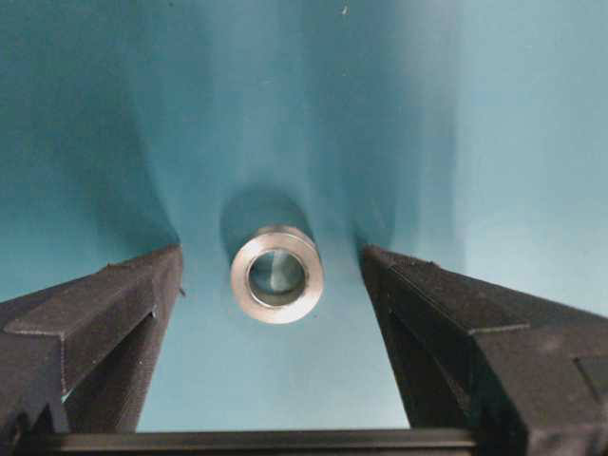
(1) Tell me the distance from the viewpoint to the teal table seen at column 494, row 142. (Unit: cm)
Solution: 15 centimeters
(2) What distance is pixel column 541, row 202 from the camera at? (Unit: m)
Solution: 0.16 meters
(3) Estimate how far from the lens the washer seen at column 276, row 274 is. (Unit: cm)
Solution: 16 centimeters
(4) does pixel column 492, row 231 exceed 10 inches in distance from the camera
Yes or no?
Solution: No
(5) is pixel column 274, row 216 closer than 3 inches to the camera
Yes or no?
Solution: No
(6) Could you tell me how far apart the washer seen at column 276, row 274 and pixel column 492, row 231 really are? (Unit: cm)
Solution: 6 centimeters
